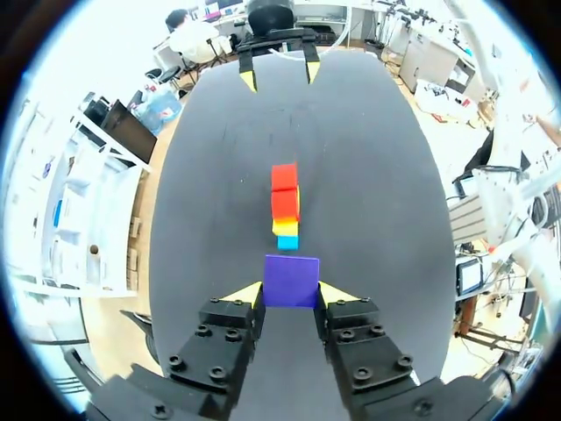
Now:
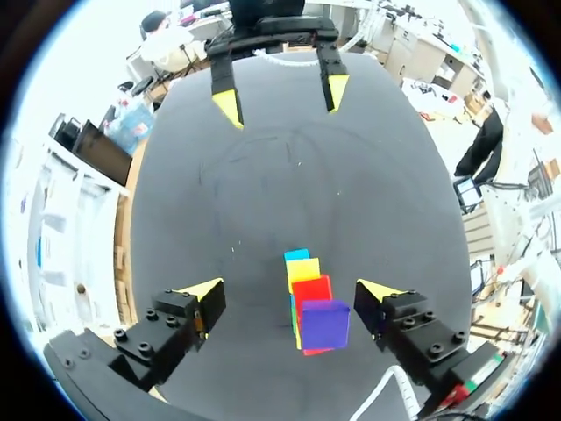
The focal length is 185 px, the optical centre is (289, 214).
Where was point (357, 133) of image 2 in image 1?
[347, 110]
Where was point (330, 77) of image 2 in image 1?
[308, 63]
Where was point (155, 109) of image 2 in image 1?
[181, 96]
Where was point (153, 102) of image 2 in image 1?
[179, 90]
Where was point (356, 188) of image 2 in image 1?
[340, 145]
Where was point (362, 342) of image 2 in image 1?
[339, 270]
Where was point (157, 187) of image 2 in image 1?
[189, 142]
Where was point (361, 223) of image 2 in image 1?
[342, 169]
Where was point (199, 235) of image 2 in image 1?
[218, 172]
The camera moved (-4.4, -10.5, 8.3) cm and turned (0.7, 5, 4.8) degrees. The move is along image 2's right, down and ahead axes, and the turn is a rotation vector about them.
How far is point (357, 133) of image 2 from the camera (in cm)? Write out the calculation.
Match in image 1: (347, 110)
Lens distortion: too large to triangulate
Depth ≈ 31.1 cm
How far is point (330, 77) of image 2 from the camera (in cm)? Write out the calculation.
Match in image 1: (308, 63)
Lens distortion: too large to triangulate
Depth ≈ 13.4 cm
